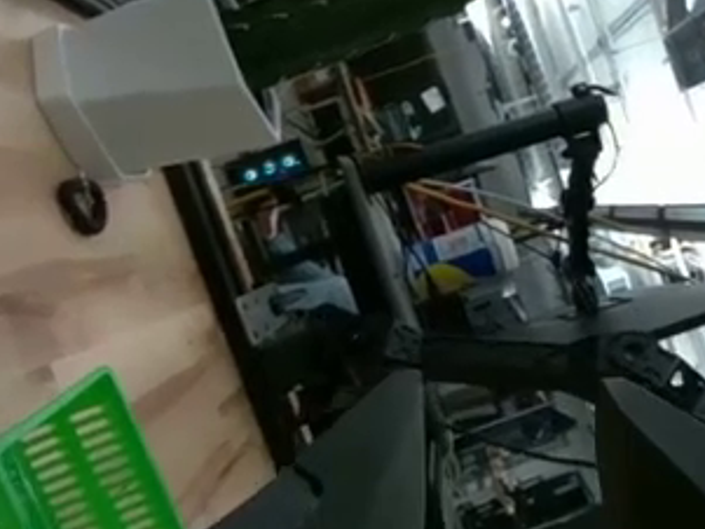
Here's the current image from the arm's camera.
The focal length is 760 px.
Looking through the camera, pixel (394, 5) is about 0.573 m away.
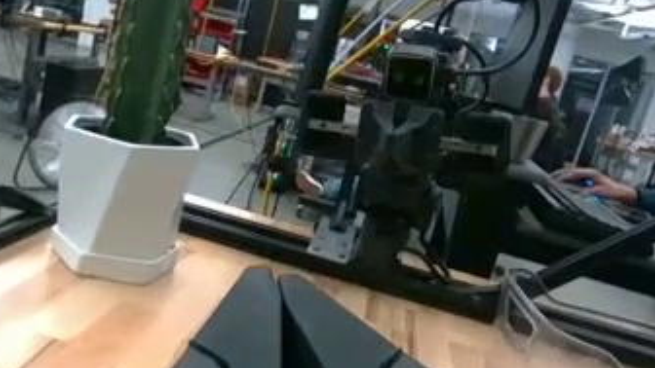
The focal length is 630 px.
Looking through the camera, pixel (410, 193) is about 0.745 m away.
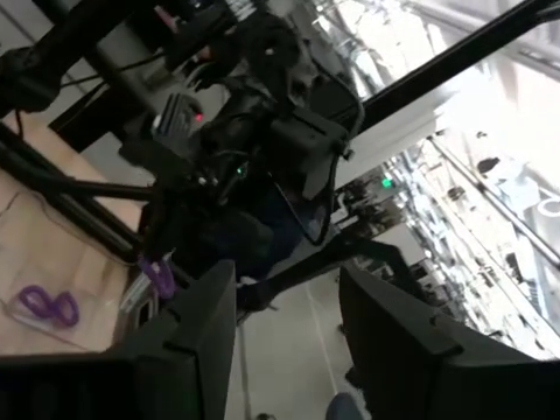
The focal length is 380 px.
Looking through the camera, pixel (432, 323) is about 0.072 m away.
